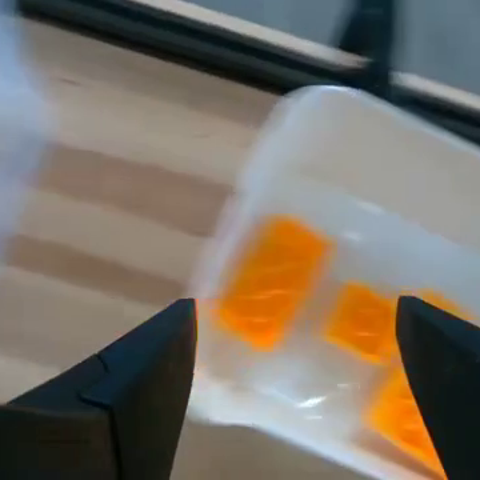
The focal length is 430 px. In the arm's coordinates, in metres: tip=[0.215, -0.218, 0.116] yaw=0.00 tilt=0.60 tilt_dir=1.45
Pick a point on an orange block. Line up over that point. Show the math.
Orange block: at (283, 259)
Spot straight below the gripper: (260, 329)
Gap right in the picture: about 0.011 m
Gap up in the picture: about 0.036 m
Picture right, in the arm's axes = (cos(yaw), sin(yaw)) = (cos(0.00), sin(0.00)) = (1.000, 0.000)
Picture up, in the arm's axes = (-sin(yaw), cos(yaw)) = (0.000, 1.000)
Move = gap right * picture right + gap up * picture up = 0.011 * (1.000, 0.000) + 0.036 * (0.000, 1.000) = (0.011, 0.036) m
Target = tip + move = (0.215, -0.218) + (0.011, 0.036) = (0.226, -0.182) m
Length of the move = sqrt(0.011^2 + 0.036^2) = 0.038 m
Lined up to begin with (within 0.02 m)? 0.038 >= 0.02, so no
